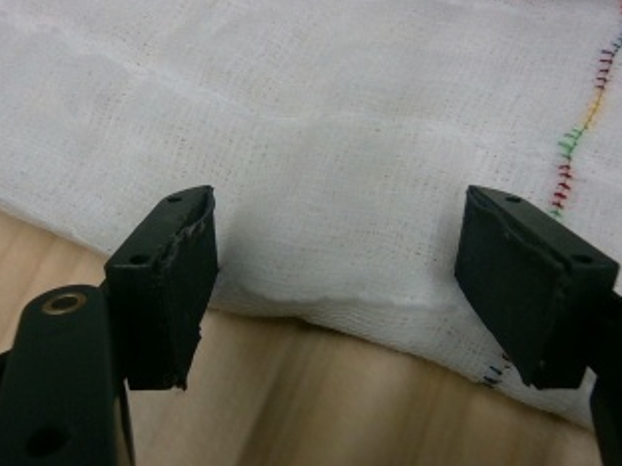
**Question:** Estimate how far the spot at pixel (465, 10) lies from the spot at pixel (76, 228) in the physical scene. A rough figure will do. Write numbers in words.
**Answer:** five inches

**Question:** Could you tell me how far apart the spot at pixel (447, 399) and the spot at pixel (218, 182) really are? A rough figure will do. Write numbers in words.
**Answer:** three inches

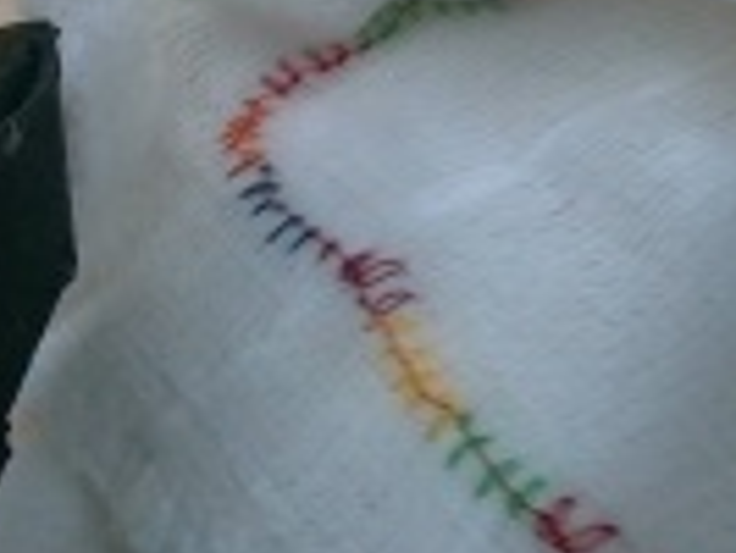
**Question:** Estimate how far the spot at pixel (639, 351) lies from the spot at pixel (362, 329) in the physical scene. A rough figure will do. Write numbers in words.
**Answer:** one inch

**Question:** Could you tell me how far apart the spot at pixel (733, 295) and the spot at pixel (185, 235) really are? A rough figure will do. Write numbers in words.
**Answer:** two inches

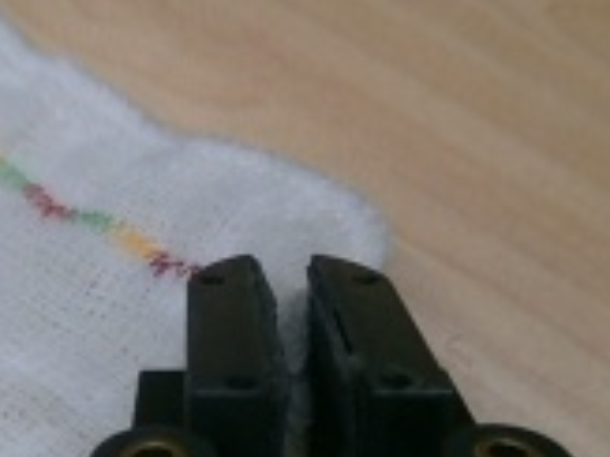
**Question:** Estimate how far the spot at pixel (540, 73) lies from the spot at pixel (46, 103) in the physical scene. A rough figure will do. Write numbers in words.
**Answer:** four inches

**Question:** Could you tell me how far apart the spot at pixel (435, 249) and the spot at pixel (24, 219) really are? A rough figure will do. Write numbers in words.
**Answer:** three inches

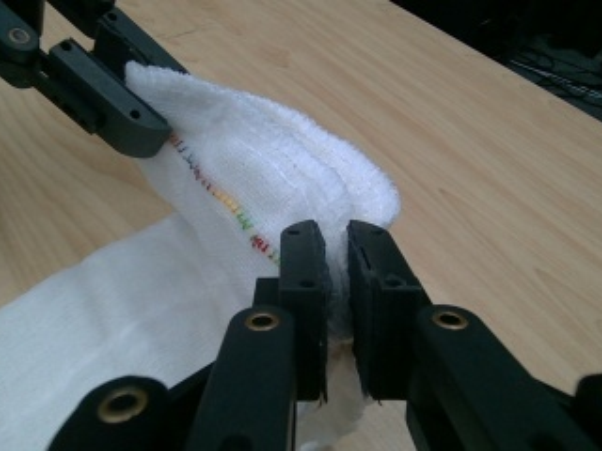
**Question:** Estimate how far the spot at pixel (46, 132) lies from the spot at pixel (258, 108) in the physical scene. A rough figure will do. Write numbers in words.
**Answer:** nine inches

**Question:** Could you tell me how far apart the spot at pixel (512, 68) and the spot at pixel (34, 59) really are? A rough figure will do. Write numbers in words.
**Answer:** seventy-five inches

